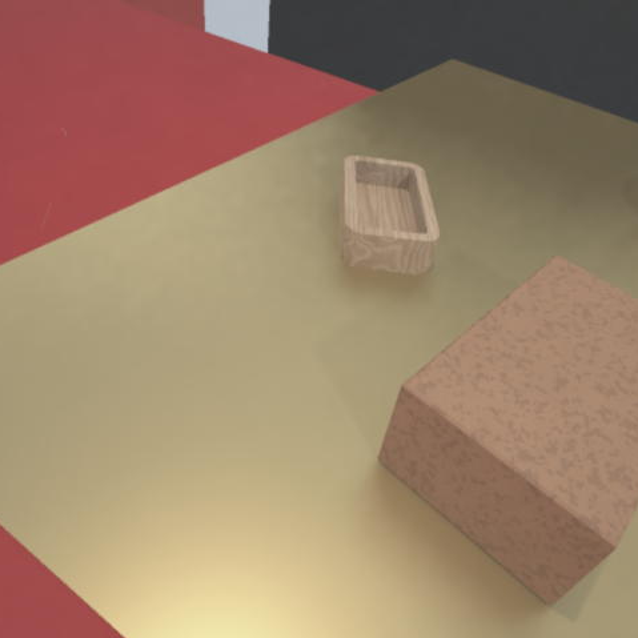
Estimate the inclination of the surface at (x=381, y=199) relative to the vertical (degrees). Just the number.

90

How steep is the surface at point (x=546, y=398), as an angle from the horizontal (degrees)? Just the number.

0

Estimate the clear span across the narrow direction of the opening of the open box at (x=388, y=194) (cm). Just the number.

3

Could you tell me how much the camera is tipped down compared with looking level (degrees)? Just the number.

43

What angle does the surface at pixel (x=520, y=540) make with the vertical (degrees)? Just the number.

0

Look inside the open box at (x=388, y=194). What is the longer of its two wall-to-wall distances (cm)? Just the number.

6

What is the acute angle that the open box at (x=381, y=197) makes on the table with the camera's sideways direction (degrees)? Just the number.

88

